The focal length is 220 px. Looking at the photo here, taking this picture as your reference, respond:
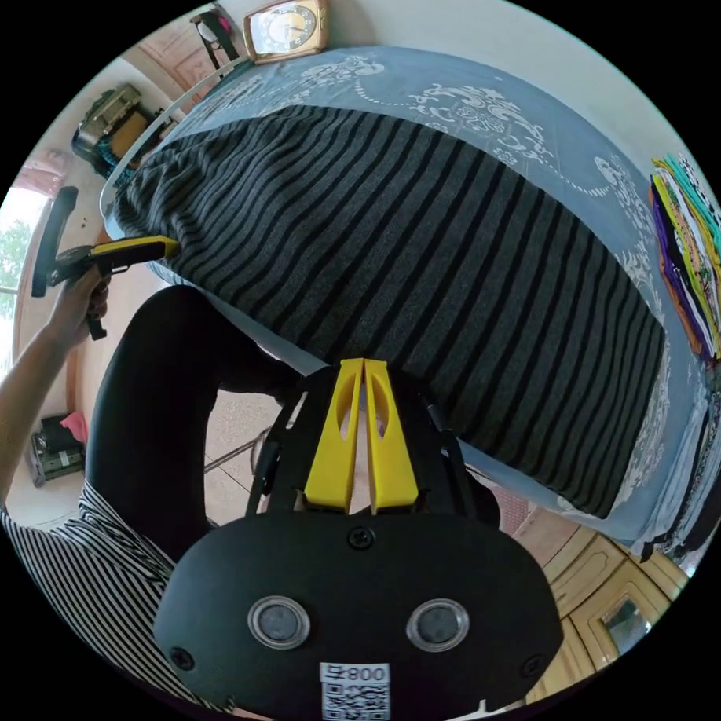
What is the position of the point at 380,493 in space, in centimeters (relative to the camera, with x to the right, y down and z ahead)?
(0.6, 4.0, 6.0)

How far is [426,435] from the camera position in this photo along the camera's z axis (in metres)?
0.077

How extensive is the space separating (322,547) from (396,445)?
43 mm

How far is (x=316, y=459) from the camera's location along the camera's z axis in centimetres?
6.9

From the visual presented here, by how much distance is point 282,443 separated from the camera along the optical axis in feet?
0.241

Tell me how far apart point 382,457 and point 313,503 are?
2.7cm

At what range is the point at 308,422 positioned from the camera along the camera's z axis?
0.267 feet

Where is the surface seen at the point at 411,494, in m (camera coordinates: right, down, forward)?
(0.016, 0.041, 0.059)

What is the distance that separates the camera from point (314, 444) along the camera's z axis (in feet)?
0.241

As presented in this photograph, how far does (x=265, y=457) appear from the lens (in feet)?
0.227

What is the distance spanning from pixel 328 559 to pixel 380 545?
0.013 meters

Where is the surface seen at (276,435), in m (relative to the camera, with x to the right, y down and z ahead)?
(-0.032, 0.028, 0.076)

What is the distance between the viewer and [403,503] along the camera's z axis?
0.190 ft

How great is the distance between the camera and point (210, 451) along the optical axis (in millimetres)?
948

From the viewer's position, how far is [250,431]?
2.956 ft
